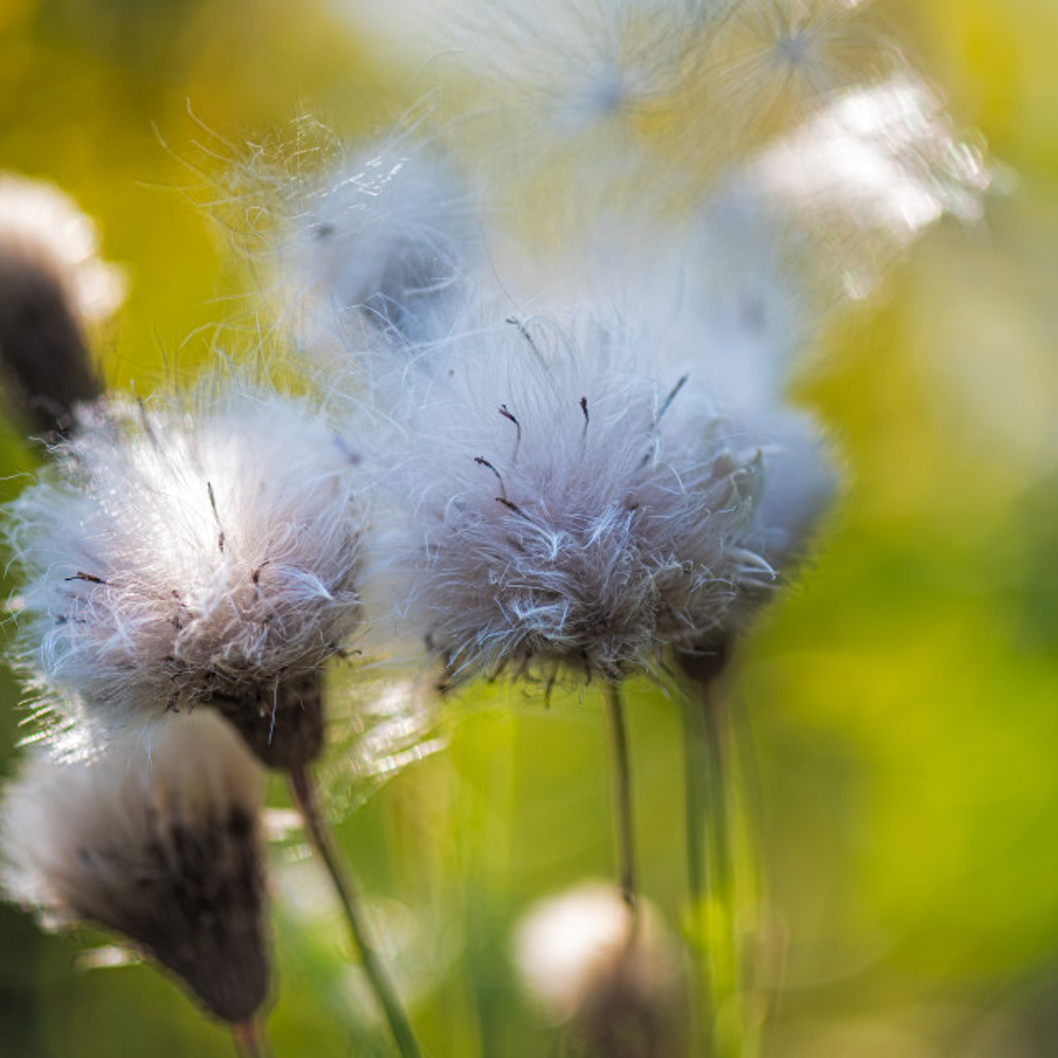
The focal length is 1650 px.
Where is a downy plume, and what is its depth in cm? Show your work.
Position in the image: (559, 503)
Edge pixels: (377, 440), (771, 576)
Apparent size = sqrt((771 - 377)^2 + (576 - 440)^2) = 417 px
Actual size: about 2.7 cm
Distance = focal length * actual size / apparent size = 1650 * 2.7 / 417 = 10.7 cm
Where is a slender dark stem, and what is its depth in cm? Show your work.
Position in the image: (698, 868)
Edge pixels: (691, 700), (705, 1053)
Apparent size = sqrt((705 - 691)^2 + (1053 - 700)^2) = 353 px
Actual size: about 2.7 cm
Distance = focal length * actual size / apparent size = 1650 * 2.7 / 353 = 12.6 cm
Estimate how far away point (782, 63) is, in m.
0.128
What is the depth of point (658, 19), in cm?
12.6
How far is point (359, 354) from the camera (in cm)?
11.2
